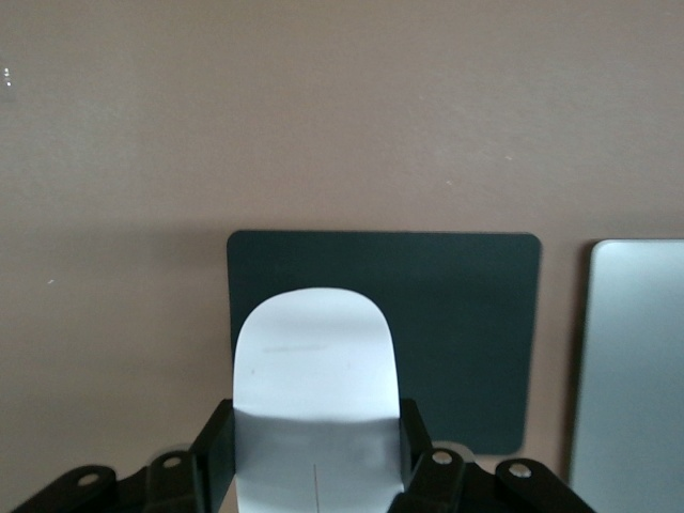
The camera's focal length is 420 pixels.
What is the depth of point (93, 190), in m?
0.266
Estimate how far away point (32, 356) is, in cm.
29.1
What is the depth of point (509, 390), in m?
0.284
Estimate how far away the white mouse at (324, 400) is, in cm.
15.0
